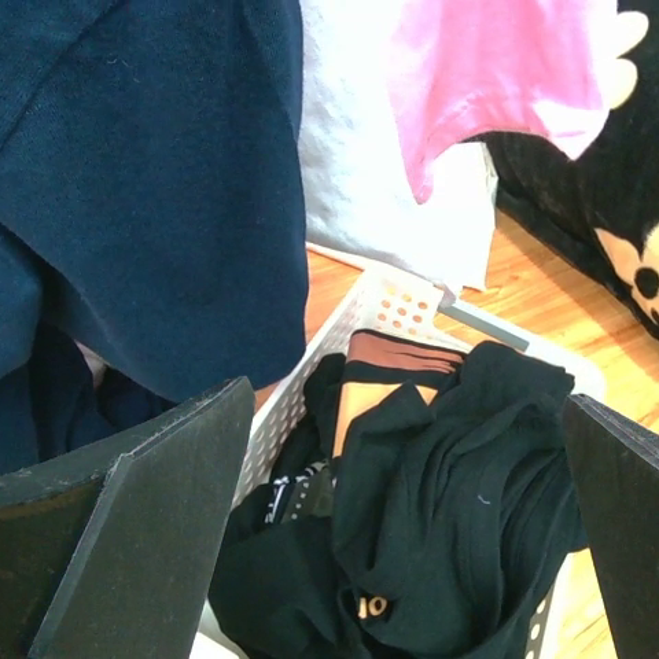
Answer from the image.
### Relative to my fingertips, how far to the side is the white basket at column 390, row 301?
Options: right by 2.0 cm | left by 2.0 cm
left by 2.0 cm

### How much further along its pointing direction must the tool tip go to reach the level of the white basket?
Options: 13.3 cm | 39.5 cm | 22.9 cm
22.9 cm

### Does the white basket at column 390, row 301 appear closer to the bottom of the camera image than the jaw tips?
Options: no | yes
no

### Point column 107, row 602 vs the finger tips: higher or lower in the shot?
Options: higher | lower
lower

